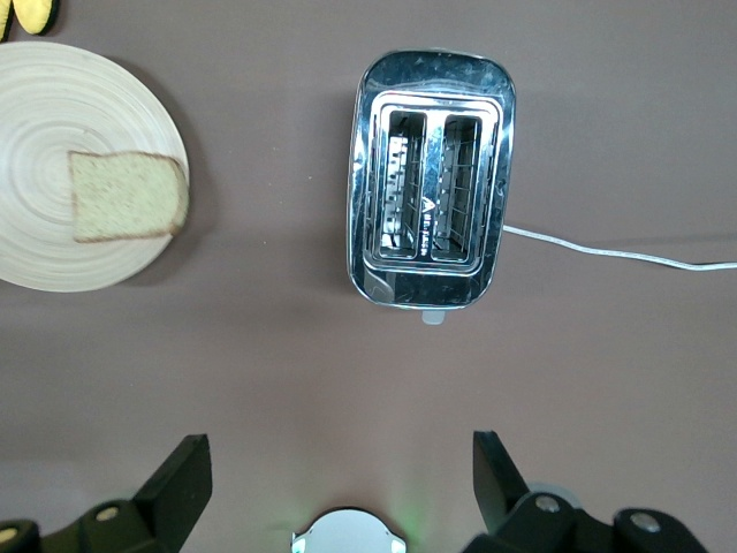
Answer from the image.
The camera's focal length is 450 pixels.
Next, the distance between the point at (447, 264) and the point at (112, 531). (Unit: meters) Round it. ~0.38 meters
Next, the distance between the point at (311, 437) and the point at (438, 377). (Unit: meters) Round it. ~0.22 meters
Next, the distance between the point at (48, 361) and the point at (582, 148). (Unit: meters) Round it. ~0.83 meters
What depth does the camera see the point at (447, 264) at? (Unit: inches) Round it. Somewhere near 18 inches.
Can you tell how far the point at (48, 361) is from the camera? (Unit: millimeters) 668 millimeters, roughly.
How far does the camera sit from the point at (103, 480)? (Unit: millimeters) It's 717 millimeters away.
